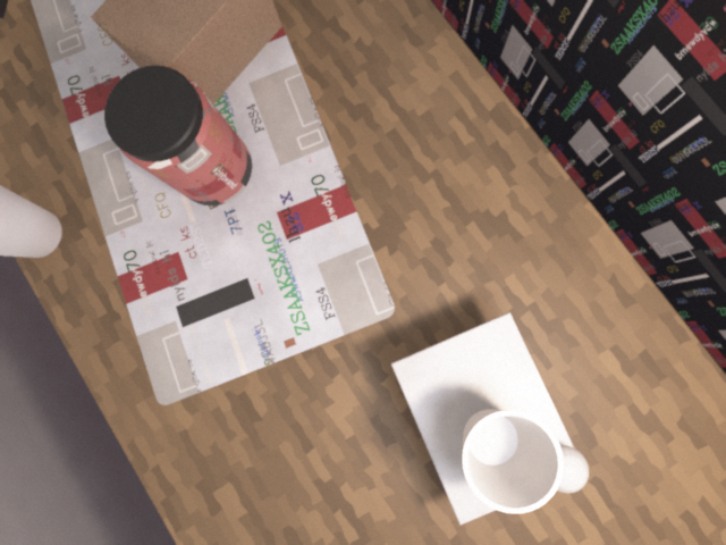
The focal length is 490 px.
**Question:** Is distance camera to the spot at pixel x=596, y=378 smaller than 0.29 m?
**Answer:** No

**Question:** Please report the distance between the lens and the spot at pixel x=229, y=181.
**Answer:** 0.496 m

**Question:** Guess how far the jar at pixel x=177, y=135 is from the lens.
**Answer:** 0.397 m

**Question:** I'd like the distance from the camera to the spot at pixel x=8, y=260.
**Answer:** 1.067 m

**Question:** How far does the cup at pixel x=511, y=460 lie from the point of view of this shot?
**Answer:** 0.405 m

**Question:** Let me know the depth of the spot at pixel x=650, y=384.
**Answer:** 0.486 m

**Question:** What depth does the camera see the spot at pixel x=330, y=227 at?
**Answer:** 0.529 m

